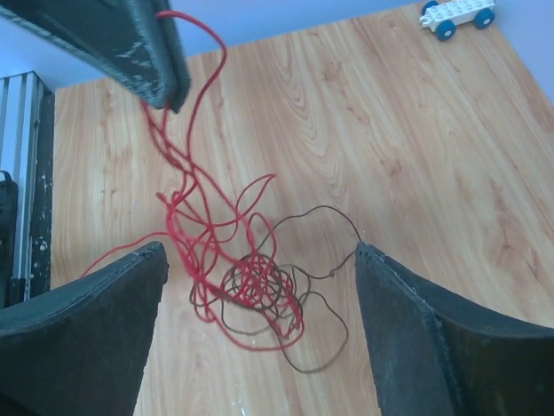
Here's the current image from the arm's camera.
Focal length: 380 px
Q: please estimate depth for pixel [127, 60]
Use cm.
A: 13.4 centimetres.
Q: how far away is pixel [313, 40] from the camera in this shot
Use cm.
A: 61.0 centimetres.
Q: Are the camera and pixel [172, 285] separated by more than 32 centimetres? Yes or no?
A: Yes.
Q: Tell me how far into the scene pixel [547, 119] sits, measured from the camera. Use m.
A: 0.515 metres.
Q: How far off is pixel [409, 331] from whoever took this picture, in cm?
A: 8.9 centimetres.
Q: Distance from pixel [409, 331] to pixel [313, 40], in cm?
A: 60.0 centimetres.
